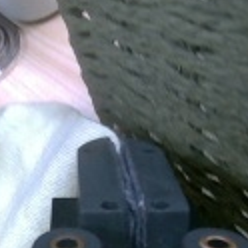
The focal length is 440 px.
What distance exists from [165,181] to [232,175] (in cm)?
5.1

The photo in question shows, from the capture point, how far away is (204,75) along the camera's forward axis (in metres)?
0.11

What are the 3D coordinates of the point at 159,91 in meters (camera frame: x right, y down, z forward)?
(0.010, -0.010, 0.137)

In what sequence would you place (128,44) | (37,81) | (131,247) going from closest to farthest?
(131,247) → (128,44) → (37,81)

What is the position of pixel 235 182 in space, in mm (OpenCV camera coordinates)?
(33, 18, 135)

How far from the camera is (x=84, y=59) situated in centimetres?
16.5

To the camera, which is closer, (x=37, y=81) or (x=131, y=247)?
(x=131, y=247)

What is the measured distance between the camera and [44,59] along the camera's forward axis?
0.26 metres

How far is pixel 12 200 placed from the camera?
12.1cm

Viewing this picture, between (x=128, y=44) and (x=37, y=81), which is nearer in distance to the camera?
(x=128, y=44)

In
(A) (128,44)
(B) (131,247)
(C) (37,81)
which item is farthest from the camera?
(C) (37,81)

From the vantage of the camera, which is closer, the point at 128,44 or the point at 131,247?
the point at 131,247

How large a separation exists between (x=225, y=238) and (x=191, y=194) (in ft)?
0.31

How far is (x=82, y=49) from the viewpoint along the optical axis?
16.1cm

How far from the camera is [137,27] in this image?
4.84 inches

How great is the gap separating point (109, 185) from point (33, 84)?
0.551 feet

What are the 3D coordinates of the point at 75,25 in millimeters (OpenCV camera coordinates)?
(-18, -34, 152)

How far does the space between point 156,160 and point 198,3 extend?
35 millimetres

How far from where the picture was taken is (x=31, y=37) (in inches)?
10.62

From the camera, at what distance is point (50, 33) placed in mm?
269

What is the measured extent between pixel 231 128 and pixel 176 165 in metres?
0.04

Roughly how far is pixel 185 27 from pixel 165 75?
24 millimetres

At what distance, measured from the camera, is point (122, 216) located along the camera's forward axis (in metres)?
0.08
